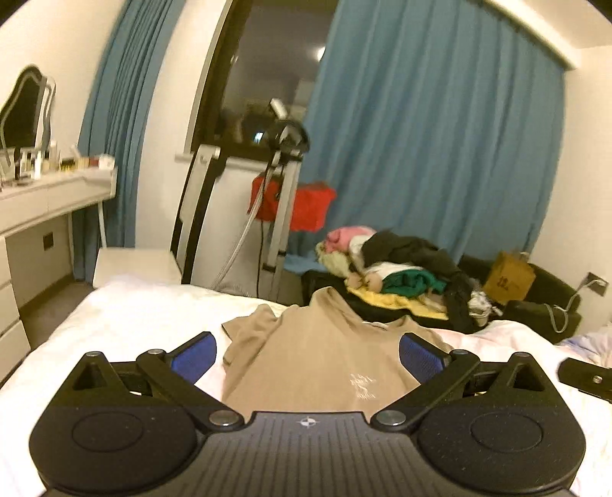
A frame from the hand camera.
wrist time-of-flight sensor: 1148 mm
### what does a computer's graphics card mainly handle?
rendering images and video

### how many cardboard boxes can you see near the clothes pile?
just one

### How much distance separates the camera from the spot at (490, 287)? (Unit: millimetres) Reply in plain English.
The spot at (490, 287) sits about 1516 mm away.

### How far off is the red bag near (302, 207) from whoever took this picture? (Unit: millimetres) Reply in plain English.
The red bag near (302, 207) sits about 1190 mm away.

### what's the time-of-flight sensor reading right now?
1148 mm

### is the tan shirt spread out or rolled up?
it's spread out on the bed.

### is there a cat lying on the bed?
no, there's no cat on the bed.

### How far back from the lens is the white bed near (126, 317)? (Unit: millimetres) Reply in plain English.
Its depth is about 423 mm.

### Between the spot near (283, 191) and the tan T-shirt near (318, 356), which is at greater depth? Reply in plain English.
That's the spot near (283, 191).

